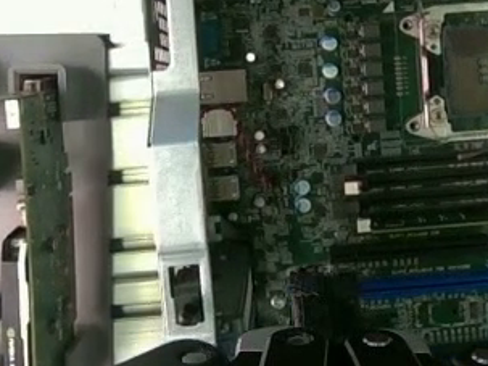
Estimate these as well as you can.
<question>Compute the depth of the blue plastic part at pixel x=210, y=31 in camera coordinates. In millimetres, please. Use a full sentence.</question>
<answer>The blue plastic part at pixel x=210, y=31 lies at roughly 344 mm from the camera.</answer>
